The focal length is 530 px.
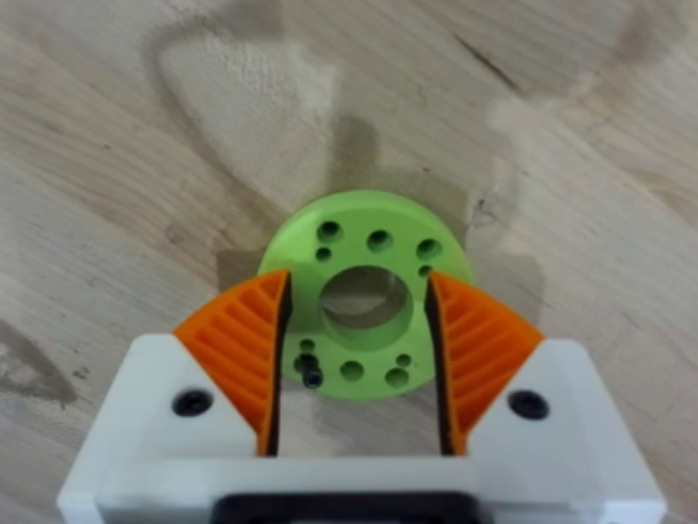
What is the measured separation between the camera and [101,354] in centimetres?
23.3

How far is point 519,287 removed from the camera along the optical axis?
0.744ft

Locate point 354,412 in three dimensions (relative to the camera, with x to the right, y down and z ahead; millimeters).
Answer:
(2, 70, 249)

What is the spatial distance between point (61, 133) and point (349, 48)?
111 mm

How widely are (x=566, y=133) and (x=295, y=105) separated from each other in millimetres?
103

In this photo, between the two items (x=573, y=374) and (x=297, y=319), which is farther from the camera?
(x=297, y=319)

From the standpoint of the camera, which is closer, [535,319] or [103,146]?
[103,146]

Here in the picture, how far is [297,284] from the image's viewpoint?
20.5 centimetres

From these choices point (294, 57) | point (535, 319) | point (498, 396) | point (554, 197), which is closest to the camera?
point (498, 396)

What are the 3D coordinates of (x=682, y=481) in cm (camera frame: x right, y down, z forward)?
(17.0, 11.1, 27.3)

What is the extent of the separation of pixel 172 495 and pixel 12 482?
20.9 centimetres

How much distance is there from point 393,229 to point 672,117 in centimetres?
11.4

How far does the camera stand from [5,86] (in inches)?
7.44

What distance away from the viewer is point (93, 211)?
20.8 centimetres

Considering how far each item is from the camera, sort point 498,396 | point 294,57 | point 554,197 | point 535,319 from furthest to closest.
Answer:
1. point 535,319
2. point 554,197
3. point 294,57
4. point 498,396

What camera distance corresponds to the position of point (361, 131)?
0.199 m

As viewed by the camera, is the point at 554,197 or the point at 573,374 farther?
the point at 554,197

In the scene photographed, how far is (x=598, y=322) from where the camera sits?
0.235 metres

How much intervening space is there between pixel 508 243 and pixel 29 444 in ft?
0.779

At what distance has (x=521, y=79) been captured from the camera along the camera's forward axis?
194 millimetres

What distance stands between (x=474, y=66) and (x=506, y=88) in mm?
15

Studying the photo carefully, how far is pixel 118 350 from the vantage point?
0.232 m

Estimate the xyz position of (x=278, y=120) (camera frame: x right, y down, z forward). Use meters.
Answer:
(-0.026, -0.053, 0.196)
